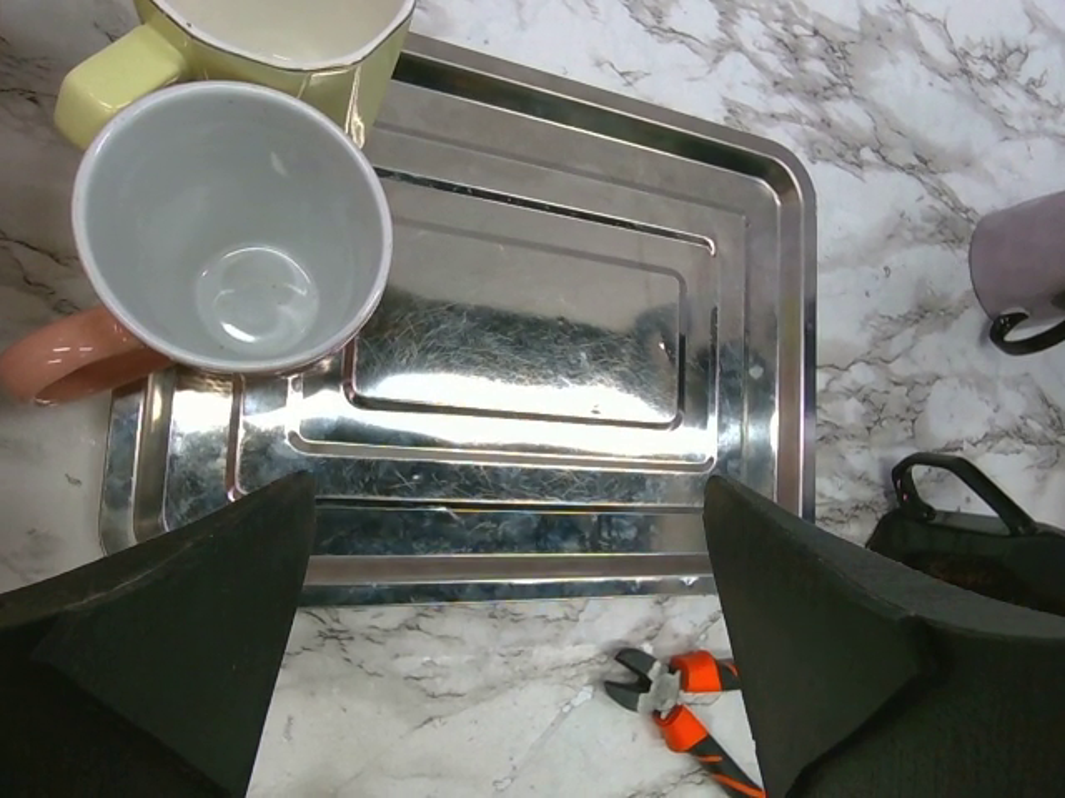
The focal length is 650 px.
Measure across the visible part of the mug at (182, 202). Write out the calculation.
Real size ~ 7.5 cm
Opposite edges: (168, 88), (204, 369)
Size in the image = sqrt((204 - 168)**2 + (369 - 88)**2) = 283 px
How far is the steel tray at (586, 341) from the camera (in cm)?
31.0
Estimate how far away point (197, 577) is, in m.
0.098
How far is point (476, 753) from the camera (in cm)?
29.9
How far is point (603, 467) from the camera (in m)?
0.334
